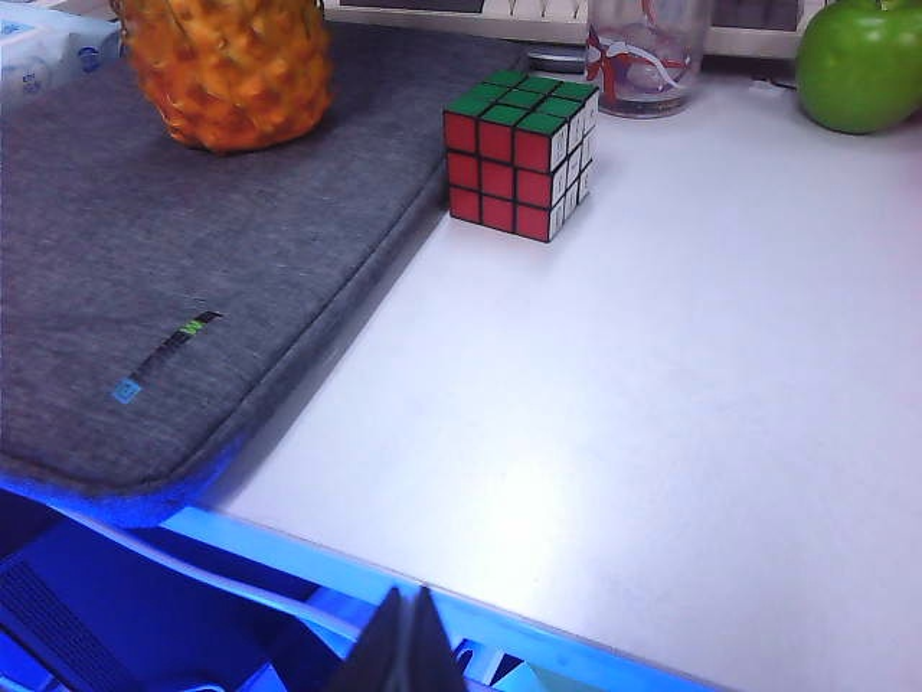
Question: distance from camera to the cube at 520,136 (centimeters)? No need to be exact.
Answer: 29

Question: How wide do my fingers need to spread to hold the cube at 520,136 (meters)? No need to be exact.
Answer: 0.08

